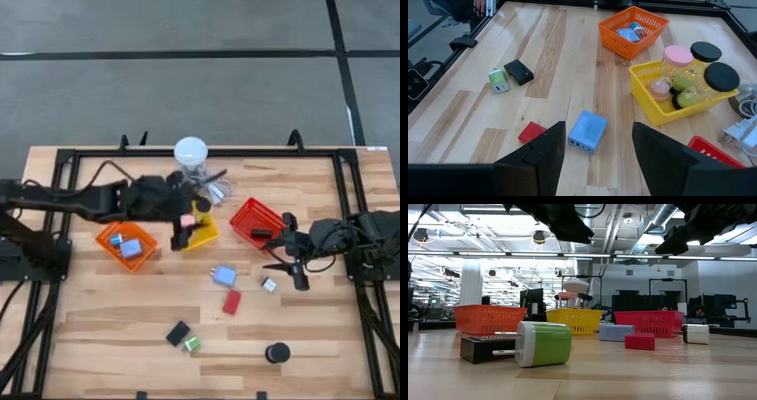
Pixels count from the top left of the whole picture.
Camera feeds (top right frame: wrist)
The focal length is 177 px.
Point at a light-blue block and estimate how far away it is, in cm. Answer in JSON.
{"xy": [587, 131], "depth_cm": 27.0}
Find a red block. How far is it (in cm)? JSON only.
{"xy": [533, 132], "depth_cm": 27.6}
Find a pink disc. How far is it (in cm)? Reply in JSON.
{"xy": [678, 54], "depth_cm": 27.5}
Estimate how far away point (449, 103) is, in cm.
32.4
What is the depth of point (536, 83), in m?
0.365
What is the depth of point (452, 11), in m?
1.126
